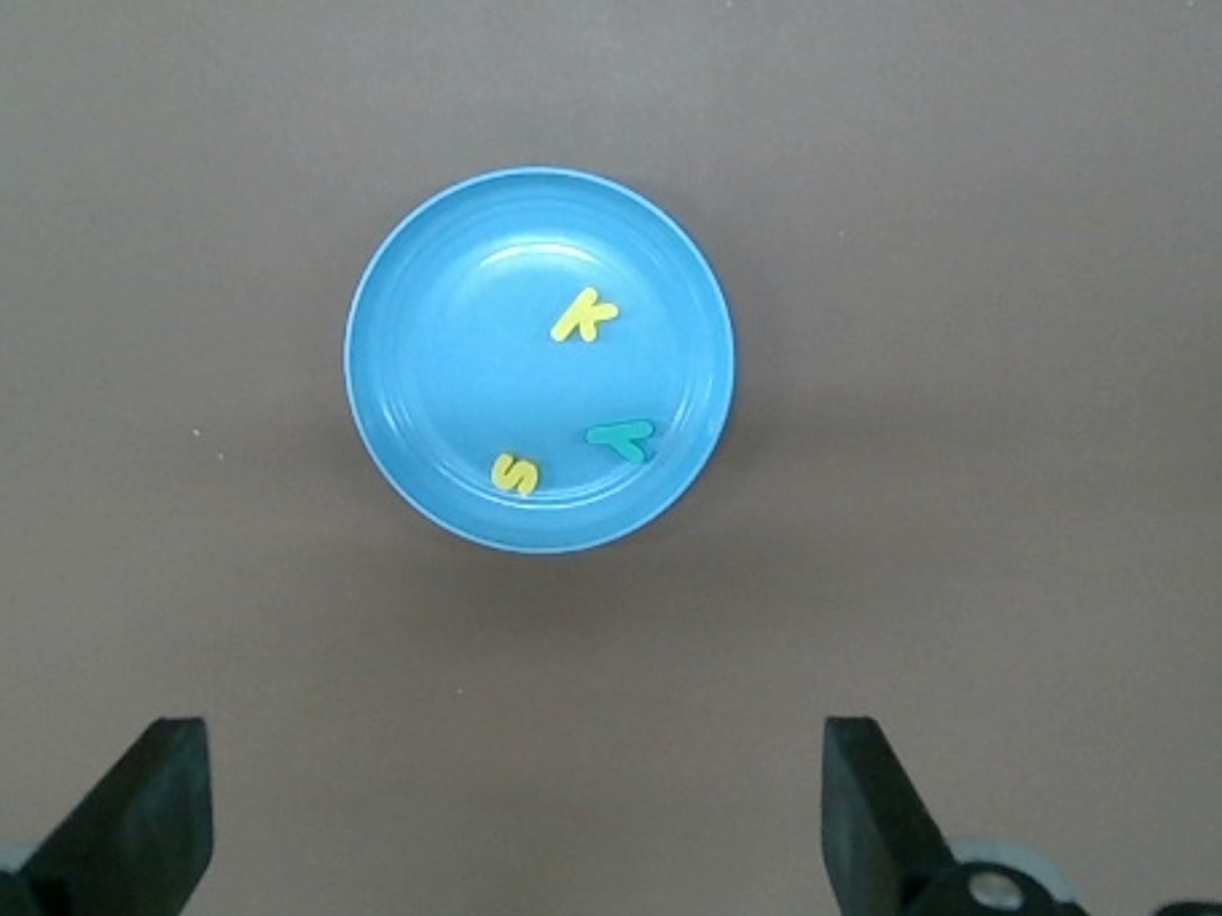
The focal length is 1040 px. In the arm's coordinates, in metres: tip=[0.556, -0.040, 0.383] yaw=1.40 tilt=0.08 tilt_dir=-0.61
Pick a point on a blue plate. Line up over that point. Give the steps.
Blue plate: at (538, 337)
Spot straight below the gripper: (592, 346)
Gap right in the picture ≈ -0.028 m
Gap up in the picture ≈ 0.005 m
Picture right, in the arm's axes = (cos(yaw), sin(yaw)) = (cos(1.40), sin(1.40)) = (0.170, 0.985)
Picture up, in the arm's axes = (-sin(yaw), cos(yaw)) = (-0.985, 0.170)
Move = gap right · picture right + gap up · picture up = -0.028 · (0.170, 0.985) + 0.005 · (-0.985, 0.170) = (-0.010, -0.027) m
New position = tip + move = (0.556, -0.040) + (-0.010, -0.027) = (0.546, -0.067) m
Length of the move = √((-0.010)² + (-0.027)²) = 0.029 m
Lined up before moving (within 0.02 m)? 0.029 ≥ 0.02, so no
